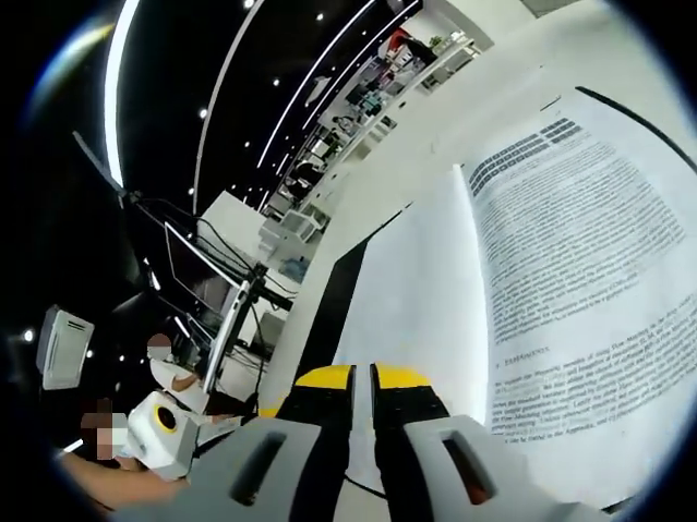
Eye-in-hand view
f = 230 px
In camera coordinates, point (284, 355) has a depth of 412 mm.
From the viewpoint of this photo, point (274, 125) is 4381 mm away.
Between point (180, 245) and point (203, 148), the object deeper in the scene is point (203, 148).
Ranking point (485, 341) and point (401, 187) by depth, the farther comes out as point (401, 187).
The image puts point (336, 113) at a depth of 5025 mm.
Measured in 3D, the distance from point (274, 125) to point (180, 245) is 5143 mm.
